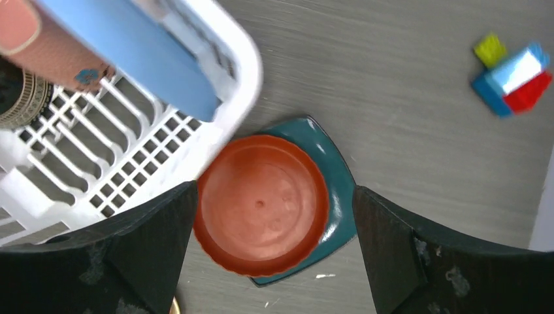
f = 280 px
Against the teal plate near x=298, y=130, is the dish rack near x=110, y=147 positioned right or left in this shot? Return JSON.
Answer:
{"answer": "left"}
Would a 39cm advance of the gripper push its fingertips past the spot where they're even with the teal plate near x=298, y=130? Return JSON.
Answer:
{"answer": true}
